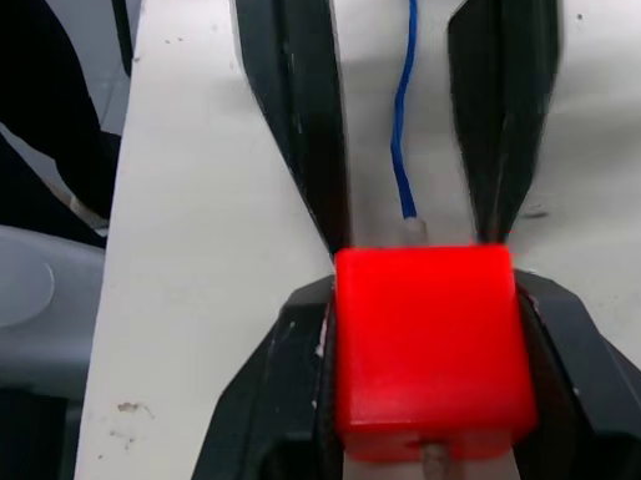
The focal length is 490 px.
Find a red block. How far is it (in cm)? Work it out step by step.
Position in the image: (432, 355)
Opposite edges: (431, 247), (437, 441)
Apparent span = sqrt((437 - 431)^2 + (441 - 247)^2) = 194 px
Physical span ≈ 3.0 cm
Distance = focal length * physical span / apparent span = 490 * 3.0 / 194 = 7.6 cm
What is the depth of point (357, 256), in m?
0.081
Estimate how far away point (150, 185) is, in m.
0.126
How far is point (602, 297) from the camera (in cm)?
10.1
